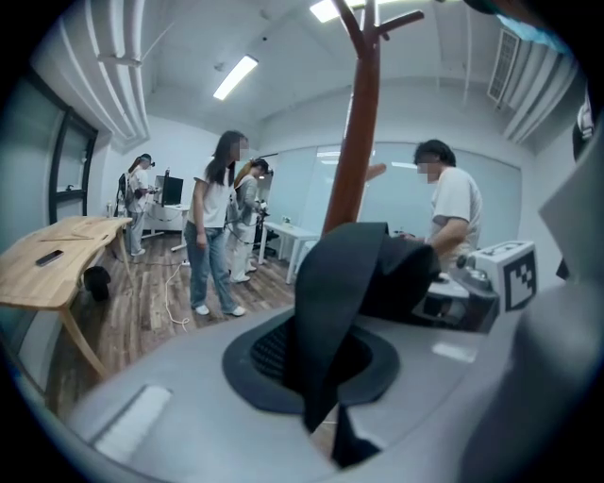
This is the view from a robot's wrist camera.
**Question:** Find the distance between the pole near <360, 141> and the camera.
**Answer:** 0.117 m

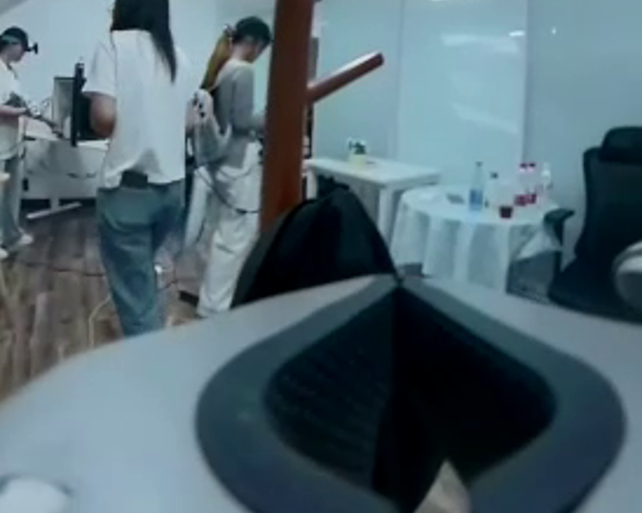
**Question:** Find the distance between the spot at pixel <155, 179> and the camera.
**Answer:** 1.182 m

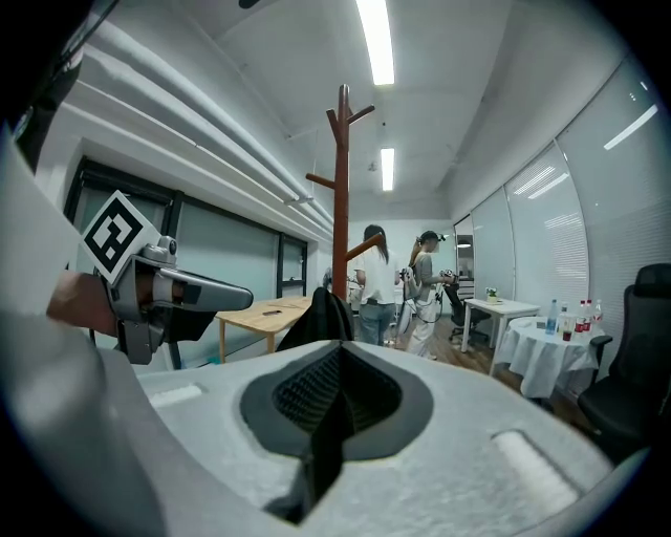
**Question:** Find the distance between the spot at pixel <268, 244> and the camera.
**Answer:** 2.553 m

